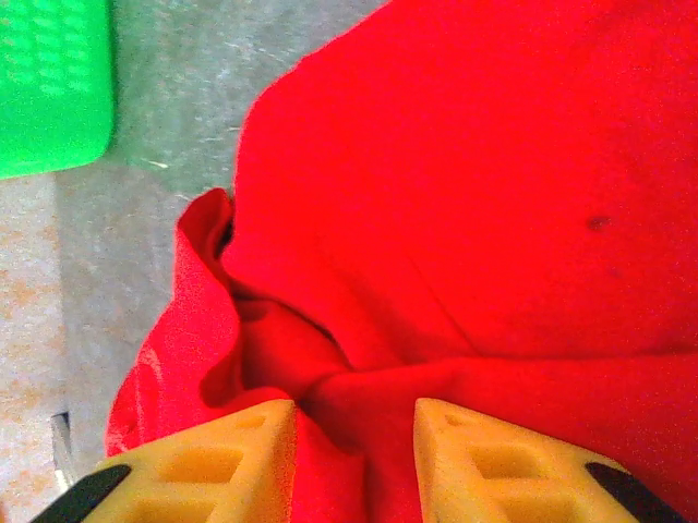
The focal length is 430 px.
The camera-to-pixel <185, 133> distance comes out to 179 mm.
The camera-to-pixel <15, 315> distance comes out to 478 mm.
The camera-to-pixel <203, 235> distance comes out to 139 mm.
